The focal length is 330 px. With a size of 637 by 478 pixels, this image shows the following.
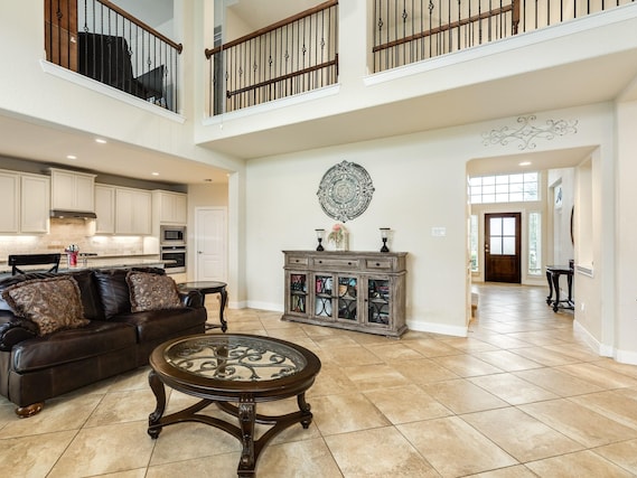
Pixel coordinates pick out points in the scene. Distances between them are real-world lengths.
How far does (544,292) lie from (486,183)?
347cm

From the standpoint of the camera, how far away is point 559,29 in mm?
2766

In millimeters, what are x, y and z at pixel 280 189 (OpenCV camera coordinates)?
(-640, -816, 5425)

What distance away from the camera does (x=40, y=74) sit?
3.04m

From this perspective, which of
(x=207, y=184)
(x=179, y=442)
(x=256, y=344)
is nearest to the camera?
(x=179, y=442)

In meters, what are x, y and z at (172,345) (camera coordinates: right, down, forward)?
(-0.98, 0.72, 2.17)

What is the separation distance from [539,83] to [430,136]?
1362 millimetres

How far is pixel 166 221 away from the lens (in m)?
7.07

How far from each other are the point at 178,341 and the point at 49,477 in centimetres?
89

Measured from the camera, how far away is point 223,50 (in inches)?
190

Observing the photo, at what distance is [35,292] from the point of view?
8.06ft

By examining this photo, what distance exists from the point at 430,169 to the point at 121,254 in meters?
6.09

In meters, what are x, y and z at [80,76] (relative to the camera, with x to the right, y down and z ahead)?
(-2.49, -1.69, 3.31)

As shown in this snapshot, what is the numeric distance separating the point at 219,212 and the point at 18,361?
559cm

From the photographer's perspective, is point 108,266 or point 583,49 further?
point 108,266

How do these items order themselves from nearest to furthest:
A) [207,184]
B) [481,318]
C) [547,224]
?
[481,318] → [207,184] → [547,224]

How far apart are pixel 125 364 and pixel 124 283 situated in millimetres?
906

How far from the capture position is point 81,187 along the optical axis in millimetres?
5675

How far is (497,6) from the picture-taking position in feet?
17.9

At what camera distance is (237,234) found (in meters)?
5.53

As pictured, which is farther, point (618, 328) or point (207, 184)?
point (207, 184)

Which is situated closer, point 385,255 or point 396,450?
point 396,450

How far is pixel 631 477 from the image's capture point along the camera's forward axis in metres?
1.73
